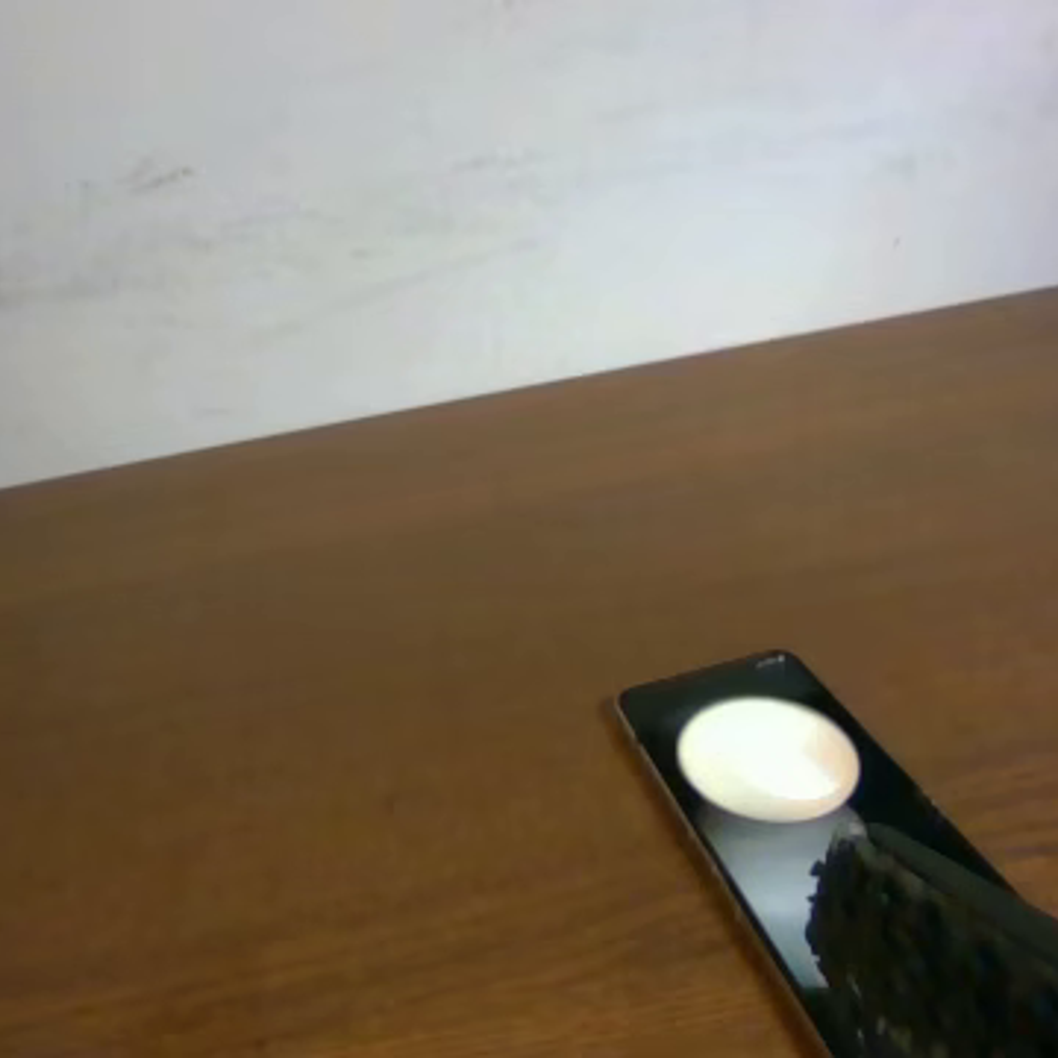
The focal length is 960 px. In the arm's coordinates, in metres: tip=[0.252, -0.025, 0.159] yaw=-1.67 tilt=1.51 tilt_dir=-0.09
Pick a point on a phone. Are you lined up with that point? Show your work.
Phone: pixel (762, 853)
Going straight down, the gripper lands: below the picture
Error right in the picture ≈ 0.084 m
Error up in the picture ≈ 0.136 m
Picture right, in the arm's axes = (cos(yaw), sin(yaw)) = (cos(-1.67), sin(-1.67)) = (-0.099, -0.995)
Picture up, in the arm's axes = (-sin(yaw), cos(yaw)) = (0.995, -0.099)
Move = error right * picture right + error up * picture up = 0.084 * (-0.099, -0.995) + 0.136 * (0.995, -0.099) = (0.127, -0.097) m
Goal = tip + move = (0.252, -0.025) + (0.127, -0.097) = (0.379, -0.122) m
Length of the move = sqrt(0.127^2 + (-0.097)^2) = 0.160 m
Lined up (within 0.02 m)? 0.160 >= 0.02, so no
